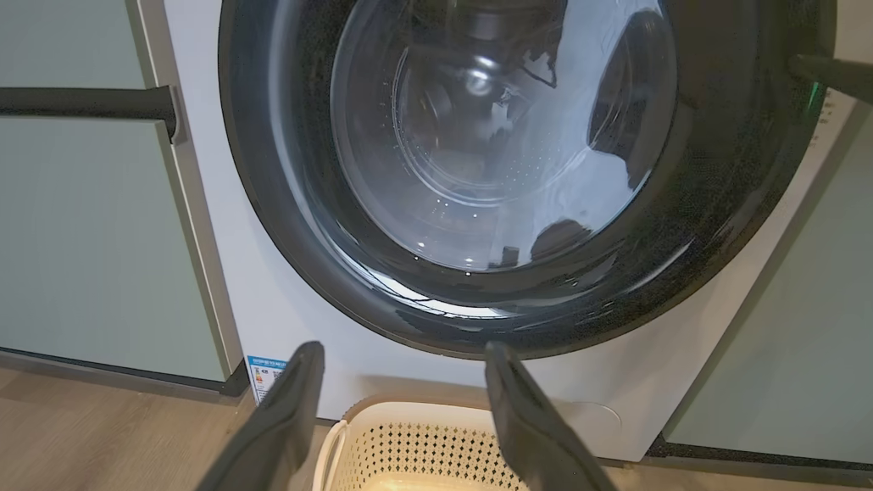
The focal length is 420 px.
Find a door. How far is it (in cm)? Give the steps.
Pixel: (722, 196)
Edges: (241, 179), (791, 179)
Apparent size = 791 - 241 = 550 px
Physical size ≈ 45.7 cm
Distance = focal length × physical size / apparent size = 420 × 45.7 / 550 = 34.9 cm
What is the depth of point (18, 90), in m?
0.406
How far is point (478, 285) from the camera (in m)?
0.440
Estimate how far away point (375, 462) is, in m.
0.571
